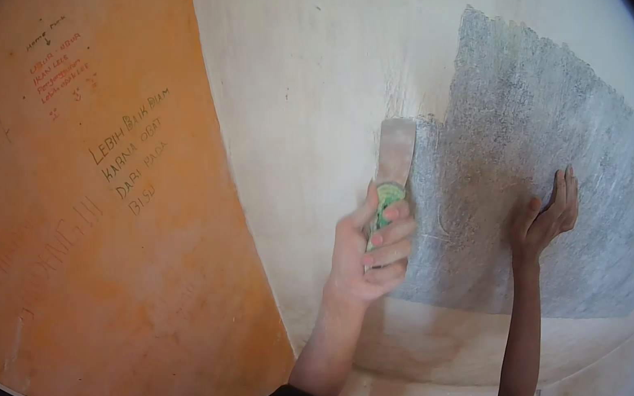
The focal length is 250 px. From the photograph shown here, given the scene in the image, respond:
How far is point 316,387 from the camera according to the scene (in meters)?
0.297

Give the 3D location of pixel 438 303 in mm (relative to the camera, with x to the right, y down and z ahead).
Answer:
(276, 229, 479)

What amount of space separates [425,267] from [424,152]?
0.774 ft

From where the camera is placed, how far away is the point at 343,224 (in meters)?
0.269

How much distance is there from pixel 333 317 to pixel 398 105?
0.261m

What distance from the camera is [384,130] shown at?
277mm

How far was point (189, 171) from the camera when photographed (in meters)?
0.299

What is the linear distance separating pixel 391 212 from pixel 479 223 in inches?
7.35

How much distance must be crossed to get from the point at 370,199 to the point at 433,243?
0.188 metres

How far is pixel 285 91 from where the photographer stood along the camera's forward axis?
287 millimetres

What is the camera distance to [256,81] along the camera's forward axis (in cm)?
28.4

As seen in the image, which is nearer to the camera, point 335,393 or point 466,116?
point 466,116

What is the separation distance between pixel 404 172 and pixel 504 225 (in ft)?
0.678

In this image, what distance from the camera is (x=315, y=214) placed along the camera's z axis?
16.26 inches

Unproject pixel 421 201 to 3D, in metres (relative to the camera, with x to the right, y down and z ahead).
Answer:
(0.148, 0.003, 0.335)

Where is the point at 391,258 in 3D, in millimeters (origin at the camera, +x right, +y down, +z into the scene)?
(75, 60, 239)

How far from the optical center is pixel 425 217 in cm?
35.1

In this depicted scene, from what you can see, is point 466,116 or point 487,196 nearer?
point 466,116

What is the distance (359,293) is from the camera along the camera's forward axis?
257 mm

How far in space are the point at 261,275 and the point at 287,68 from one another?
47.4cm
